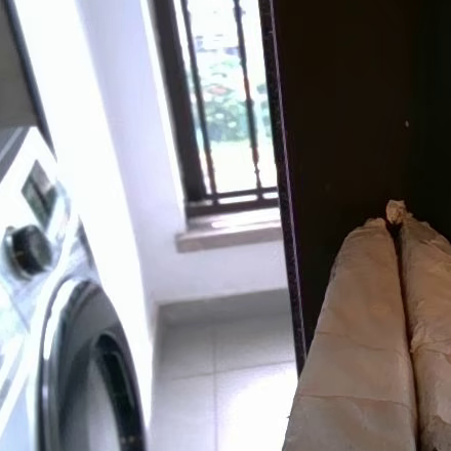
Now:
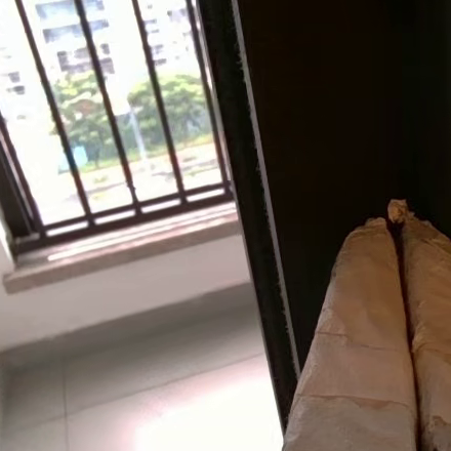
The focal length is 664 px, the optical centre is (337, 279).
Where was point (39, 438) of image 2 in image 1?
[190, 389]
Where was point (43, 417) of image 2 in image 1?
[196, 371]
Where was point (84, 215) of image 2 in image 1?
[254, 189]
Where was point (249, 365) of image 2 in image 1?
hidden
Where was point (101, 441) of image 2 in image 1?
[249, 401]
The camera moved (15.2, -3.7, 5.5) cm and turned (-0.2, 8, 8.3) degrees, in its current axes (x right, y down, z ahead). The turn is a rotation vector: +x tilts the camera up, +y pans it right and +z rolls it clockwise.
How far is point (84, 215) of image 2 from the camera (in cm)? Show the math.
Match in image 1: (254, 189)
Lens distortion: small
Without the rotation = (254, 189) rotated by (0.2, -8, -8.3) degrees = (145, 204)
Parallax in x = 145 - 84 = 61 px
Pixels from centre = 145 - 337 = -192 px
Depth = (focal length * move right - pixels from centre * move ahead) / parallax = (664 * 15.2 - (-192) * 5.5) / 61 = (10092.8 - (-1056)) / 61 = 11148.8 / 61 = 182.8 cm
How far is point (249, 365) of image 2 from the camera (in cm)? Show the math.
Match in image 1: hidden, so can't triangulate
Estimated depth: about 171.1 cm
